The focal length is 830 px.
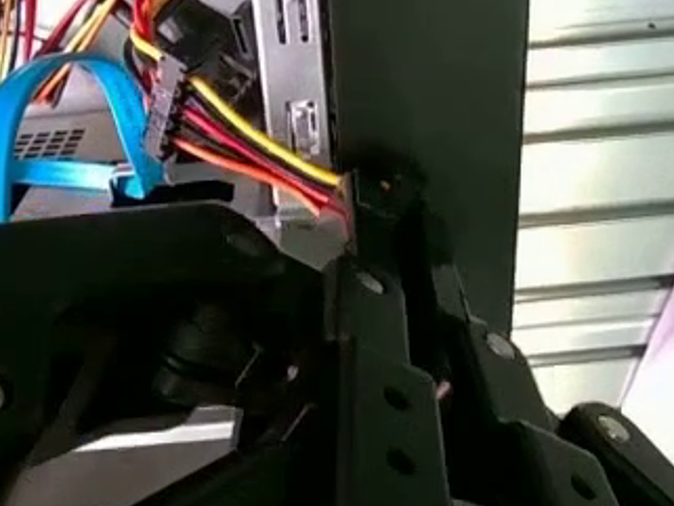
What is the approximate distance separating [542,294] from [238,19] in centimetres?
21.4

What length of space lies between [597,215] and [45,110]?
238 mm

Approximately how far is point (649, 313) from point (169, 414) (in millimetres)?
342

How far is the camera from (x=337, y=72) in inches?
6.02

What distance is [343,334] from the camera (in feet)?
0.347

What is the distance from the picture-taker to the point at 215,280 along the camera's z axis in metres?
0.105

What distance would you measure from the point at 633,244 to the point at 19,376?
350mm

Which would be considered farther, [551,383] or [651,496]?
[551,383]

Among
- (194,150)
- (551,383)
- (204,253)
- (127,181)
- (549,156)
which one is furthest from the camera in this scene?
(551,383)

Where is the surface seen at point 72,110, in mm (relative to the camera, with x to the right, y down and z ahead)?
(-102, -55, 321)

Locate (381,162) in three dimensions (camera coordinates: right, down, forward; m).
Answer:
(0.008, -0.017, 0.162)

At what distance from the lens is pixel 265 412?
0.372 feet

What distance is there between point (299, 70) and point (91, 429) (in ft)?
0.269

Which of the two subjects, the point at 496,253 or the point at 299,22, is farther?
the point at 496,253

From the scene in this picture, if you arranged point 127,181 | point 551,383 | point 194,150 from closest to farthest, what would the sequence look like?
point 194,150, point 127,181, point 551,383

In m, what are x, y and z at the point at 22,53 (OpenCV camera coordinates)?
(-0.094, -0.060, 0.249)

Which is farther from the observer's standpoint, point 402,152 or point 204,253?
point 402,152

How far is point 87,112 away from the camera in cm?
32.2

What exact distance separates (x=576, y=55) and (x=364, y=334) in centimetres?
26.0

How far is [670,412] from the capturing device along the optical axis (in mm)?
430

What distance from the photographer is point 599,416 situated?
0.124 meters

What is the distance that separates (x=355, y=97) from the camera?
0.510ft

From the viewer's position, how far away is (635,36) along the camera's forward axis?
1.095 ft
